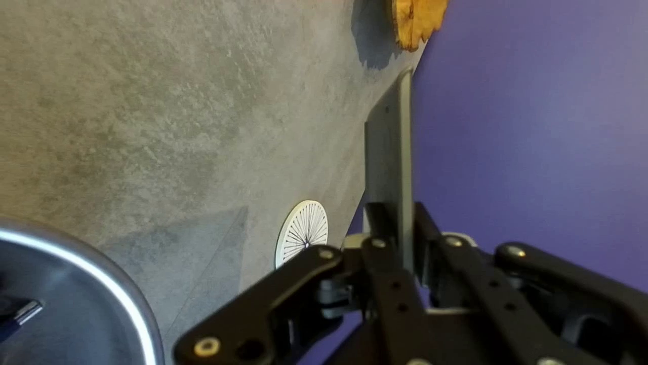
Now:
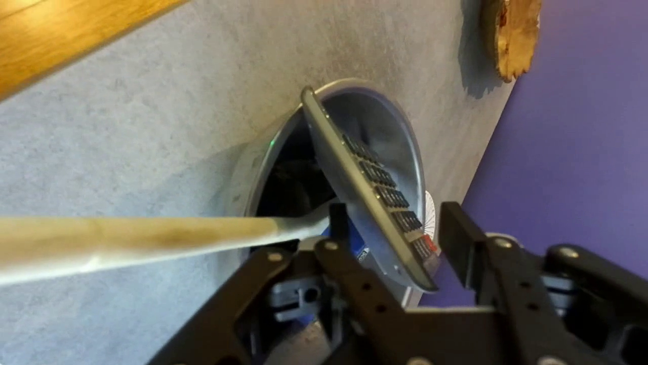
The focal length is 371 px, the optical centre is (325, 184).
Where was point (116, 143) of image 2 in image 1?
out of view
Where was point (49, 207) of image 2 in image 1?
out of view
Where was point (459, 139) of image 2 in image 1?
[358, 123]
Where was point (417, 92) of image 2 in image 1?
[292, 89]
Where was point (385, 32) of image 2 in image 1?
[226, 26]
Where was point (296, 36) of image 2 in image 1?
[28, 84]
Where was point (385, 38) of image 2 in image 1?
[227, 35]
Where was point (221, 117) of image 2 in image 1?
out of view
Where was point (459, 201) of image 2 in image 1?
[362, 186]
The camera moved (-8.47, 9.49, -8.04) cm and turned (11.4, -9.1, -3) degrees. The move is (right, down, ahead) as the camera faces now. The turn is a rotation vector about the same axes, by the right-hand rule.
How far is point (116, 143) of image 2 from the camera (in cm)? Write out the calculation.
Same point in image 1: out of view, so can't triangulate
Depth ≈ 18.3 cm
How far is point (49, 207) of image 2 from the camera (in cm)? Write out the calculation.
Same point in image 1: out of view, so can't triangulate
Depth ≈ 16.3 cm
